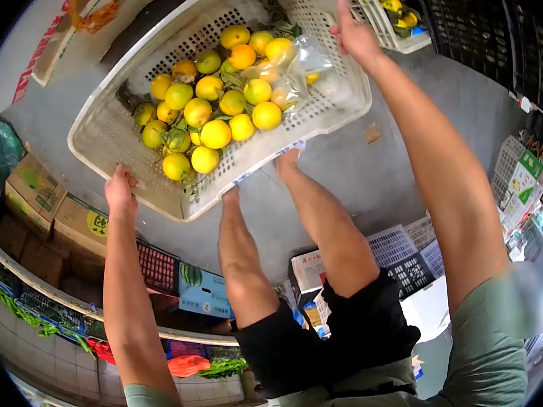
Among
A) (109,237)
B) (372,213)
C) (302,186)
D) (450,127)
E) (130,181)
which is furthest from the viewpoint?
(372,213)

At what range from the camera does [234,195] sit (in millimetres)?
754

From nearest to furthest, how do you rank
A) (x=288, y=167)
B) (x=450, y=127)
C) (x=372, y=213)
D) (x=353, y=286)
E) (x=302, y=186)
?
(x=450, y=127) < (x=353, y=286) < (x=302, y=186) < (x=288, y=167) < (x=372, y=213)

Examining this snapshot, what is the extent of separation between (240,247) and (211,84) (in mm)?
445

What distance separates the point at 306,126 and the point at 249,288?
399 mm

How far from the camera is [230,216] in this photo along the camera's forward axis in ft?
2.201

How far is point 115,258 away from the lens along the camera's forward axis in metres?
0.273

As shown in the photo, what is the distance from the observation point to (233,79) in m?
0.471

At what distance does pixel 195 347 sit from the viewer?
2.672 ft

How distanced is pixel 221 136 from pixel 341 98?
12.80 inches

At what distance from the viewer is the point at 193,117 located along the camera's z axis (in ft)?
1.526

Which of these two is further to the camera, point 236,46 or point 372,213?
point 372,213

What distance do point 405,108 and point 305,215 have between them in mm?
397

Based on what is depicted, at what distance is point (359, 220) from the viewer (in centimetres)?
123.6

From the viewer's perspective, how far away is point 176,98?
44.9 centimetres

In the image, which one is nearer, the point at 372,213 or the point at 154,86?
the point at 154,86

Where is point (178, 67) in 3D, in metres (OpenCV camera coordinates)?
(-0.252, -0.361, 0.428)

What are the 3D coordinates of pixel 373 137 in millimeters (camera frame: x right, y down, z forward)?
(471, -307, 853)

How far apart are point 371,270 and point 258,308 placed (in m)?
0.249

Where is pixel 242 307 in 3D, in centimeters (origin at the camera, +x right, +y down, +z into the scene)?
(-6.5, 22.4, 41.1)

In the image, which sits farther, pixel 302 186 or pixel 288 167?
pixel 288 167

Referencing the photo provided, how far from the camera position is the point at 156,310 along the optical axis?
1.036 meters

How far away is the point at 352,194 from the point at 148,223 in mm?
1074
